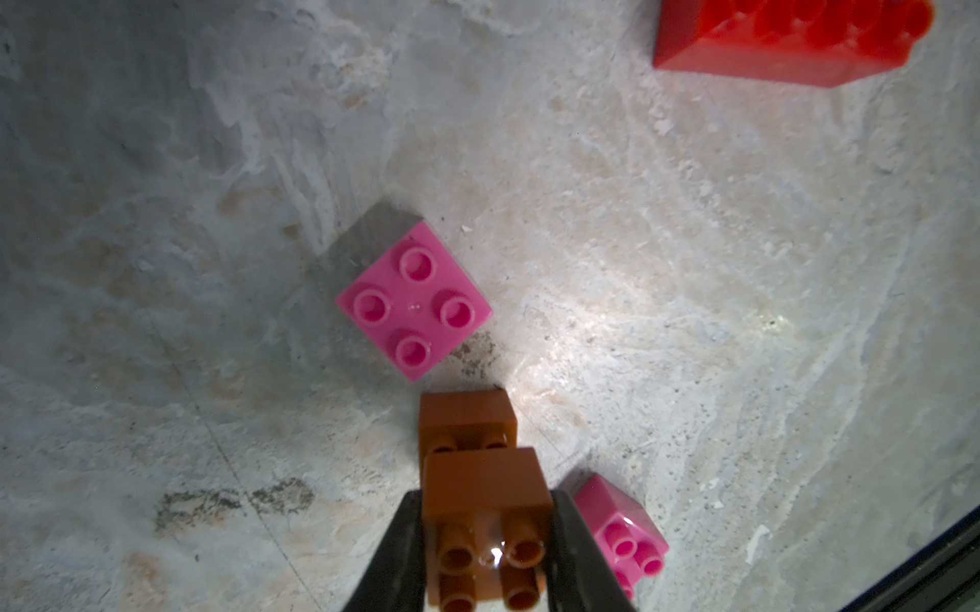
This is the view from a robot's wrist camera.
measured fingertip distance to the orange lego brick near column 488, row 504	1.9 centimeters
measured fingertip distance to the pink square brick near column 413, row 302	5.6 centimeters
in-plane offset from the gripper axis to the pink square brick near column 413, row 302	left: 2.0 centimeters; up: 4.7 centimeters
